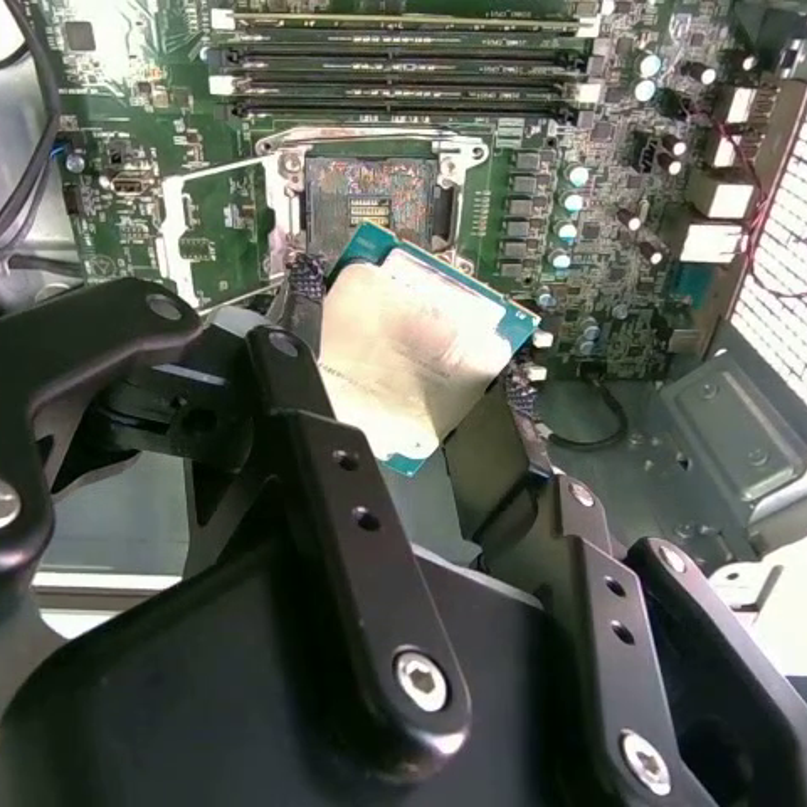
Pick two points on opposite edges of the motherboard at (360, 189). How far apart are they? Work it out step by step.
True size ≈ 29.3 cm
Endpoints: (64, 189), (733, 189)
Size in the image = 733 - 64 = 669 px
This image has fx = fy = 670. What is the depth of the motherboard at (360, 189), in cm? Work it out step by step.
Depth = focal length · true size / size in the image = 670 · 29.3 / 669 = 29.3 cm
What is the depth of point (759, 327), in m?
0.278
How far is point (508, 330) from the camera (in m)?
0.144
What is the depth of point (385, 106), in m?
0.283
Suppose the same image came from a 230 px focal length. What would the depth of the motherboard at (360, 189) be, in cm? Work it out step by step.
Depth = focal length · true size / size in the image = 230 · 29.3 / 669 = 10.1 cm
